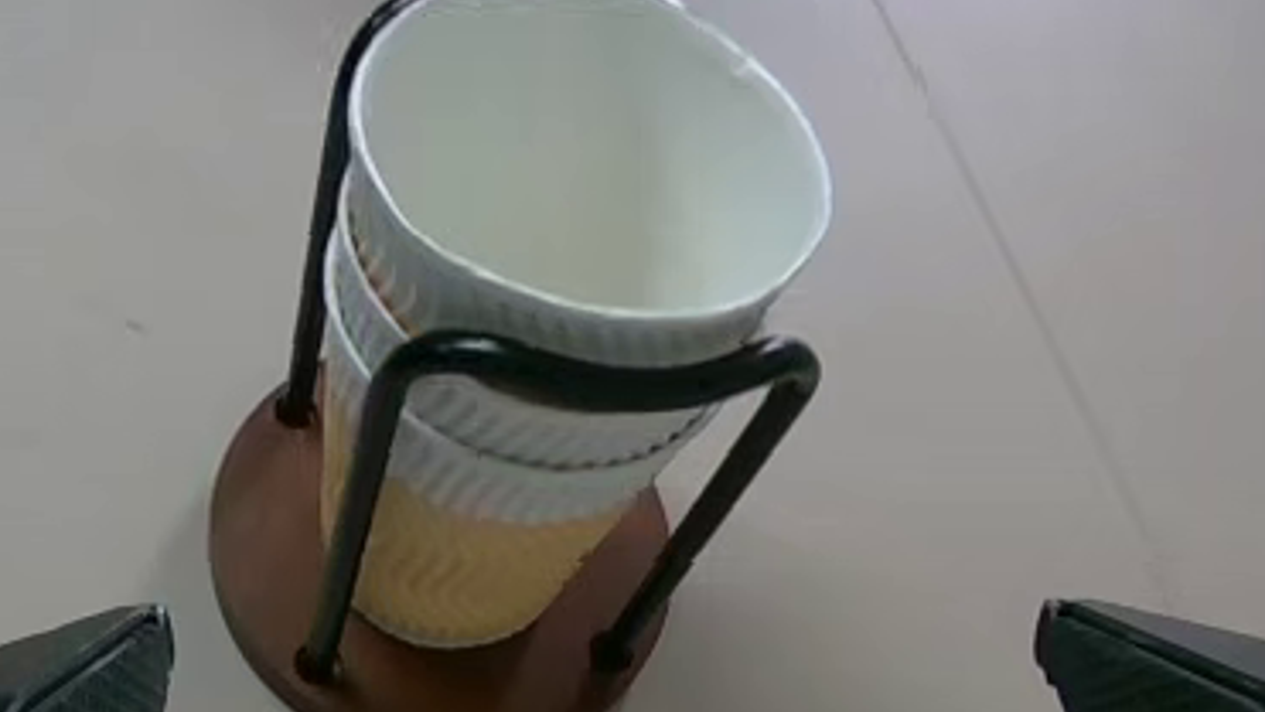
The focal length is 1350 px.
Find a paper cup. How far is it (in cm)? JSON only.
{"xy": [591, 182], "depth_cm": 24.3}
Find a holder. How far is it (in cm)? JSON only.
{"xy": [492, 703], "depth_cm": 28.1}
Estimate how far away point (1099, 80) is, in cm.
47.8
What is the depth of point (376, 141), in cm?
21.7
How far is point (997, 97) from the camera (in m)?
0.459
